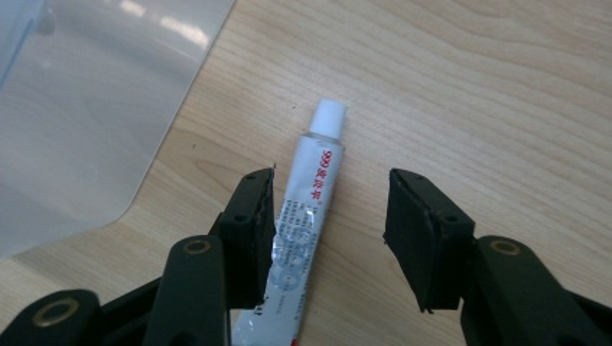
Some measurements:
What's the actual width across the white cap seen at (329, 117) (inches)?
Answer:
0.5 in.
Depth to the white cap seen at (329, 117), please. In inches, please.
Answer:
5.7 in.
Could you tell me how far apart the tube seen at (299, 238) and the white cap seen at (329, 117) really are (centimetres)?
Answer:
5.7 cm.
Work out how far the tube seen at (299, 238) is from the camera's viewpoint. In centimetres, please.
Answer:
14.3 cm.
